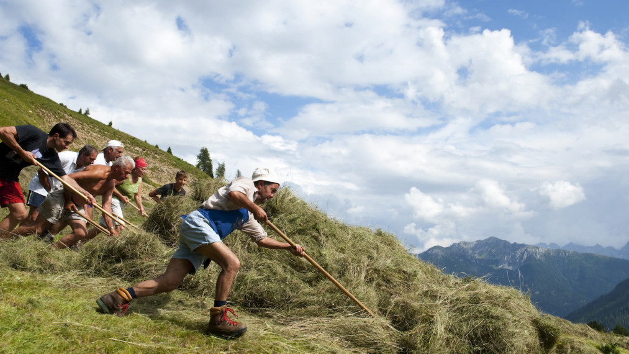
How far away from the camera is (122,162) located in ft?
17.9

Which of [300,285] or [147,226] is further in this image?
[147,226]

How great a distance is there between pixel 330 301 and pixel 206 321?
1516 mm

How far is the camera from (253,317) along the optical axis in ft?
13.8

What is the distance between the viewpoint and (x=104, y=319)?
3212mm

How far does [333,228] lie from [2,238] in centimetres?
436

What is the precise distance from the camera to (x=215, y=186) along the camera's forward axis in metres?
7.56

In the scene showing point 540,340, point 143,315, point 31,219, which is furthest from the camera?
point 31,219

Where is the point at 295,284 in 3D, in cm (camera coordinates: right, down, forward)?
(-23, 131, 481)

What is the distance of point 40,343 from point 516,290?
16.5ft

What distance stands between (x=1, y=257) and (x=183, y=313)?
2211 millimetres

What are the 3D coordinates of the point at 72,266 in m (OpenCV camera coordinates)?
(-2.94, 1.09, 4.71)

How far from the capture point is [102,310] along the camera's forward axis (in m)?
3.42

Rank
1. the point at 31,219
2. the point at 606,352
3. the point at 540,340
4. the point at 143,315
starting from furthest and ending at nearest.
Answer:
the point at 606,352
the point at 31,219
the point at 540,340
the point at 143,315

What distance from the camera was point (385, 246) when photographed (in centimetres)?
656

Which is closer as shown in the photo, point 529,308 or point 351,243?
point 529,308

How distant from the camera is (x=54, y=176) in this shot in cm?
482

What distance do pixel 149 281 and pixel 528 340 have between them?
3835 millimetres

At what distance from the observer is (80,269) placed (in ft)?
15.5

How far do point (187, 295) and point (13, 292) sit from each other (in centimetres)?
170

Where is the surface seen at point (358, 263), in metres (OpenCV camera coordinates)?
(0.61, 1.20, 5.47)

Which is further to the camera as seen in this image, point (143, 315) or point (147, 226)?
point (147, 226)

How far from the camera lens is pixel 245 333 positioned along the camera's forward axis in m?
3.47
